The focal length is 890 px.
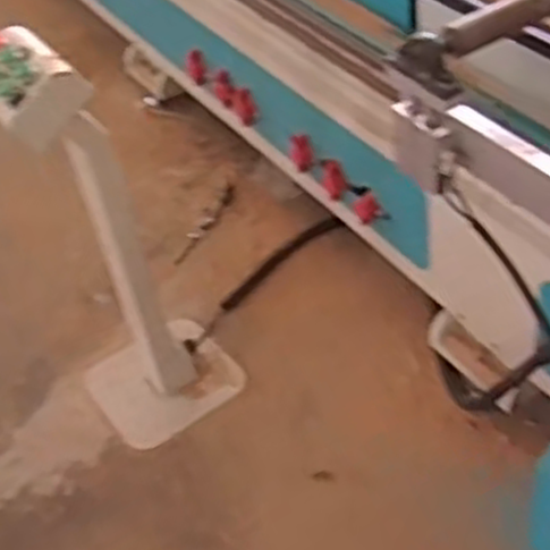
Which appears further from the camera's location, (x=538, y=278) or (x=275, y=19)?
(x=275, y=19)

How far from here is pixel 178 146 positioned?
2504 mm

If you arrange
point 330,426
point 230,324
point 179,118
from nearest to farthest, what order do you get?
1. point 330,426
2. point 230,324
3. point 179,118

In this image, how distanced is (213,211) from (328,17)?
85.6 centimetres

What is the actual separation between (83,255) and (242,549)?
86.6 centimetres

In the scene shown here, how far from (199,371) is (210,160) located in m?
0.752

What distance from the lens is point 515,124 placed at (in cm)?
139.5

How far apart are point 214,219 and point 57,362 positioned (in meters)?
0.569

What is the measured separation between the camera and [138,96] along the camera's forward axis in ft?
9.031

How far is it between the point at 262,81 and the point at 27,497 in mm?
1040

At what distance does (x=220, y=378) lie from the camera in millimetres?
1997

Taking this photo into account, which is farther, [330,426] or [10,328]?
[10,328]

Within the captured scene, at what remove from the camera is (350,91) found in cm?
175.2

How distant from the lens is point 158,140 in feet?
8.163

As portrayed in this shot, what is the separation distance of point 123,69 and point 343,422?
1.479 m

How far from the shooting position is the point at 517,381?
1783mm

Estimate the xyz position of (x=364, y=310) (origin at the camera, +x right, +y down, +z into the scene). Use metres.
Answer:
(0.212, 0.083, 2.091)

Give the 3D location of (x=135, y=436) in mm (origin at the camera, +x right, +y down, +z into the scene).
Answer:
(-286, 332, 1891)

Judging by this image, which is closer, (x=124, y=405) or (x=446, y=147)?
(x=446, y=147)

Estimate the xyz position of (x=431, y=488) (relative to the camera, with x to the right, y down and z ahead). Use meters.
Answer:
(0.298, 0.404, 1.690)

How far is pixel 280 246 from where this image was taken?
2236mm

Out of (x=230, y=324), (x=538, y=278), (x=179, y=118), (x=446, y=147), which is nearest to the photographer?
(x=446, y=147)

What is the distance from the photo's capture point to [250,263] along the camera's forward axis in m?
2.216
